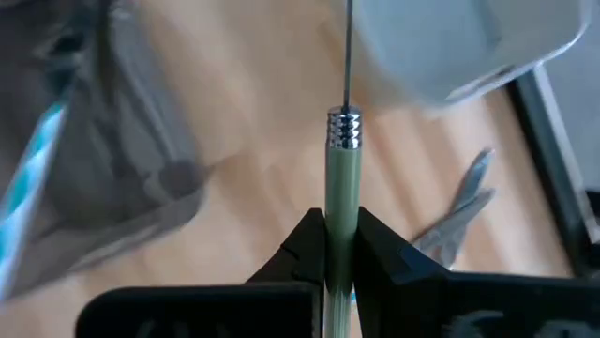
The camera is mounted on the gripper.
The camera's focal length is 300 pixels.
- Can you see a green utensil? True or false?
- True.
- More than 40cm between the camera and the spot at (222, 160)? True or false?
- False.
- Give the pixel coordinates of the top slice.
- This photo doesn't show any top slice.
